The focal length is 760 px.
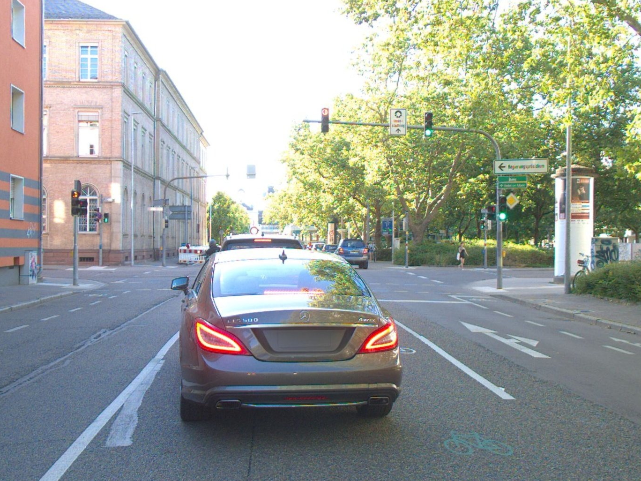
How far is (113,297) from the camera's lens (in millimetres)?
21038

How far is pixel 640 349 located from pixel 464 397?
549 cm

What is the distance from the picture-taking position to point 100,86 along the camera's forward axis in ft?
143

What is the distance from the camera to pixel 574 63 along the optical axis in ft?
68.9

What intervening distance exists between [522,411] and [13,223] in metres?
20.8

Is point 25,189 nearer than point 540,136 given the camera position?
Yes

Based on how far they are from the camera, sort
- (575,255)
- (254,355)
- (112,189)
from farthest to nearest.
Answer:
(112,189)
(575,255)
(254,355)

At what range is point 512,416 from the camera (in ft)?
22.6

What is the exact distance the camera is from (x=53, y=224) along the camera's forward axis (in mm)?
43442

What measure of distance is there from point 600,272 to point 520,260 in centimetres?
2781

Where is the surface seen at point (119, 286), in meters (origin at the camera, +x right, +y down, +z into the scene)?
(-7.01, 1.54, 26.07)

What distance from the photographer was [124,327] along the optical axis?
13603 millimetres

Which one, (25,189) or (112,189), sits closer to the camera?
(25,189)

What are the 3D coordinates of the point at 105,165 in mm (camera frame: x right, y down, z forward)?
(-12575, -4147, 43665)

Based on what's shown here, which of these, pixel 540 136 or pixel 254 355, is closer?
pixel 254 355

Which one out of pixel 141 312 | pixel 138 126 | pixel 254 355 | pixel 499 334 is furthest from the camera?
pixel 138 126

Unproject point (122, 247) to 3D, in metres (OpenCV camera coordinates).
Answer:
(-11.57, 0.40, 43.76)

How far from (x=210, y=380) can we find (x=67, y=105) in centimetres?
4130

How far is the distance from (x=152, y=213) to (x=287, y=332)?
51308 mm

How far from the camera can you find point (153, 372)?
8.96 m

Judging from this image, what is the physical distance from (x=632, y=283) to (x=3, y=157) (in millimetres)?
18354

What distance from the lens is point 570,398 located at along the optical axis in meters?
7.85

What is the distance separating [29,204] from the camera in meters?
25.5
